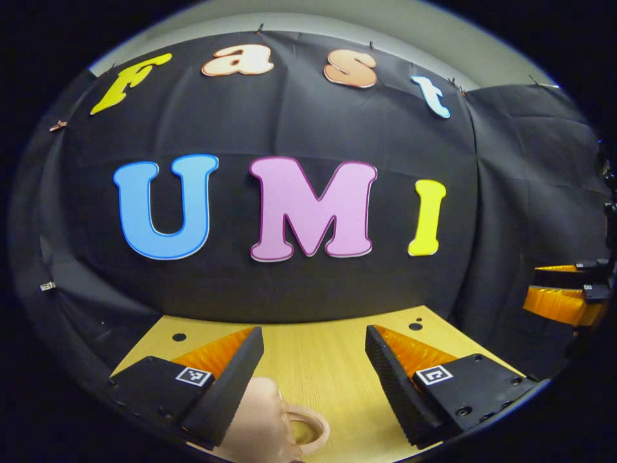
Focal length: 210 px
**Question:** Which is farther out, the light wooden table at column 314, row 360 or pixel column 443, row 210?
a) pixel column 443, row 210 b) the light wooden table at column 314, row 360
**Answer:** a) pixel column 443, row 210

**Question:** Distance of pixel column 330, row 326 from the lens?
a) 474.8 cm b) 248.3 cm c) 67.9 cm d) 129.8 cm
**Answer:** c) 67.9 cm

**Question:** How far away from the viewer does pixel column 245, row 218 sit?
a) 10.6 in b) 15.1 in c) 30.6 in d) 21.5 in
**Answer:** d) 21.5 in

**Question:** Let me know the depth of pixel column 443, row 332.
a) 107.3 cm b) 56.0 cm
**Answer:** b) 56.0 cm

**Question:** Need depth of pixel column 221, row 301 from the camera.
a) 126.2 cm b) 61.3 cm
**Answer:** b) 61.3 cm

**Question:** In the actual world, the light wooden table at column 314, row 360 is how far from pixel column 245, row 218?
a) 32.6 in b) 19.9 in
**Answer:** b) 19.9 in

